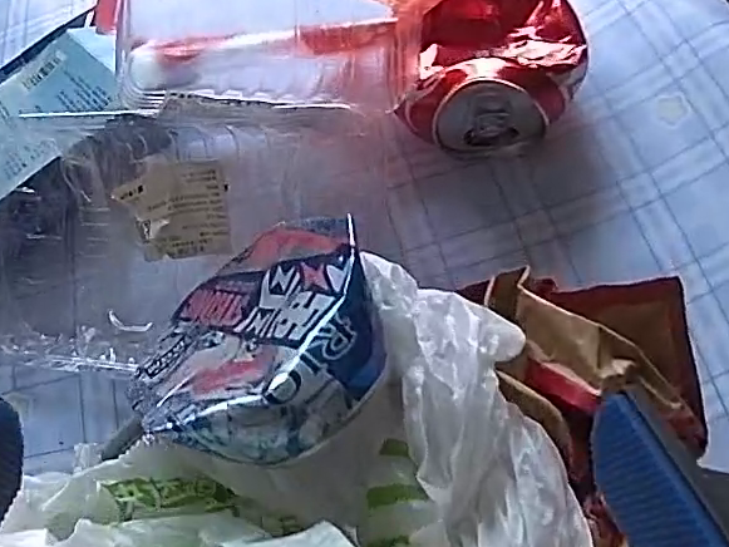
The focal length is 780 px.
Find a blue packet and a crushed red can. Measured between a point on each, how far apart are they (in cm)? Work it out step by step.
Blue packet: pixel (266, 358), depth: about 21.3 cm
Crushed red can: pixel (476, 64), depth: about 31.9 cm
Gap across the image: about 12.9 cm
Depth gap = 31.9 - 21.3 = 10.6 cm
Straight-line distance = sqrt(gap across the image^2 + depth gap^2) = sqrt(12.9^2 + 10.6^2) = 16.7 cm
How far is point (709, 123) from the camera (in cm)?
31.8
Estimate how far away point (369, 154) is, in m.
0.36
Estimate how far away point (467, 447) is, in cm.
18.9
